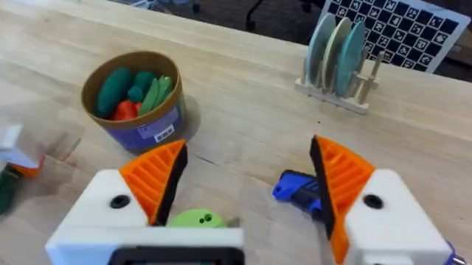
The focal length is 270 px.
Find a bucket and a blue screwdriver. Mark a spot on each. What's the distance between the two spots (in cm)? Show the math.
Bucket: pixel (136, 99), depth ~ 40.9 cm
Blue screwdriver: pixel (299, 189), depth ~ 34.3 cm
Gap in the image plane ~ 26.2 cm
Depth gap = 40.9 - 34.3 = 6.6 cm
Straight-line distance = sqrt(gap in the image plane**2 + depth gap**2) = sqrt(26.2**2 + 6.6**2) = 27.0 cm
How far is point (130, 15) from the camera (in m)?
0.67
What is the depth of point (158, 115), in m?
0.36
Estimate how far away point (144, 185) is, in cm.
13.7
